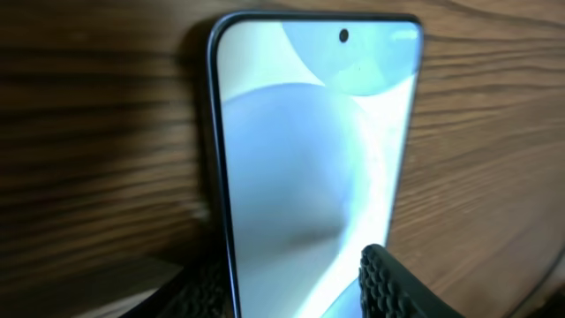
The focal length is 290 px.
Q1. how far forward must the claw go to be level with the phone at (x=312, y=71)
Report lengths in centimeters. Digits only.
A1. 1.1

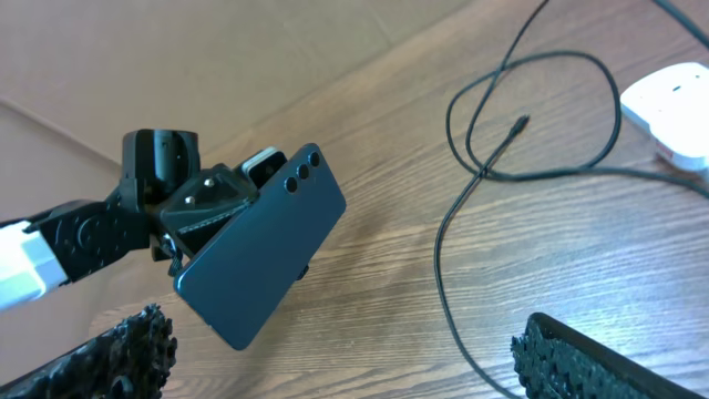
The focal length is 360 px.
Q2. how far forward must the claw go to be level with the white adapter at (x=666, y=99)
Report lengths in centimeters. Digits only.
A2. 26.3

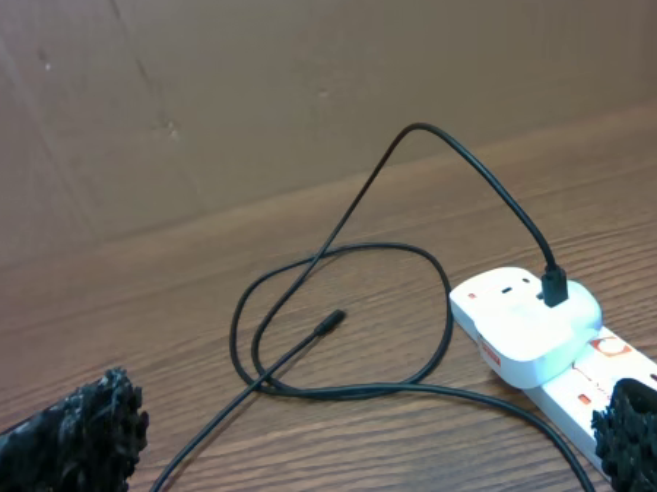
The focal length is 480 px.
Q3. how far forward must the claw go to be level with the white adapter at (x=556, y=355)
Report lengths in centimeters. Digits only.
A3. 13.2

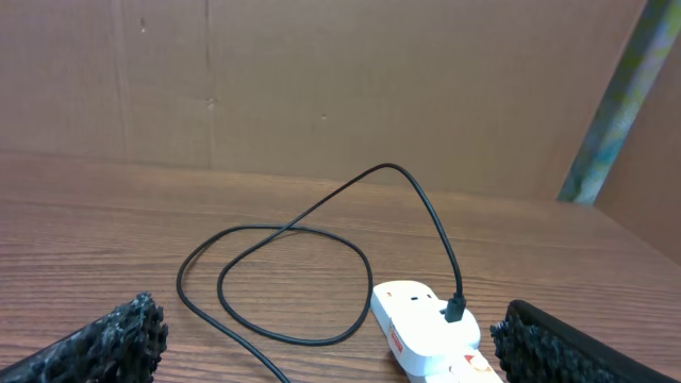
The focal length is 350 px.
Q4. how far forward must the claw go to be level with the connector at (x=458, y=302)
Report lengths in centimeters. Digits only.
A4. 13.2

